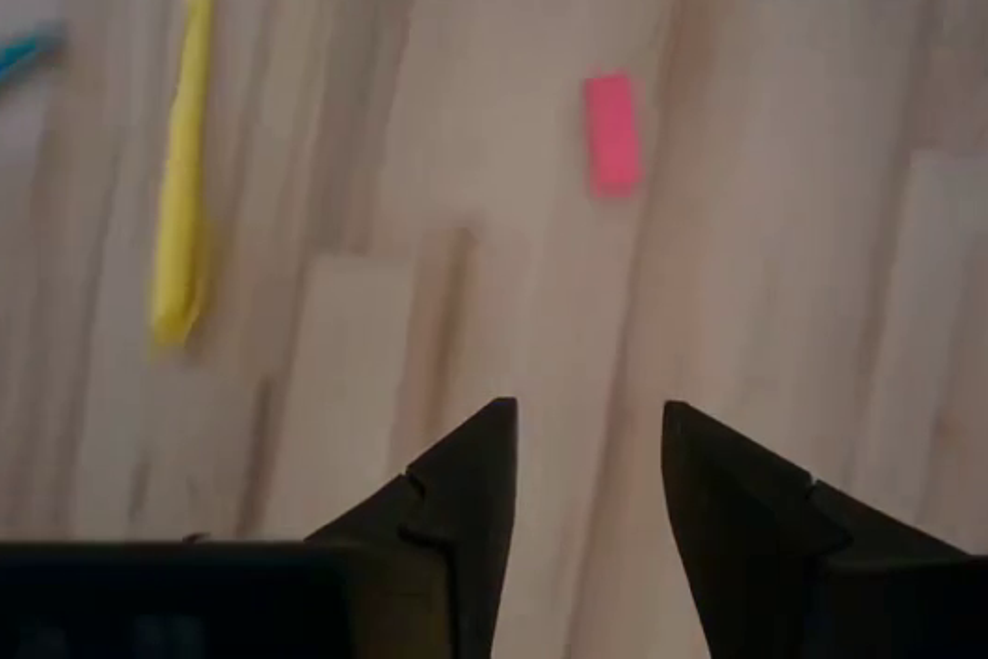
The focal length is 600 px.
> How wide does the hand have to open to take the small pink rubber eraser at pixel <613, 138>?
A. 2.2 centimeters B. 4.6 centimeters
A. 2.2 centimeters
> Depth to the small pink rubber eraser at pixel <613, 138>, please.
A. 26.4 centimeters B. 42.3 centimeters
A. 26.4 centimeters
> How long is the small pink rubber eraser at pixel <613, 138> please?
A. 3.6 centimeters B. 5.3 centimeters
B. 5.3 centimeters
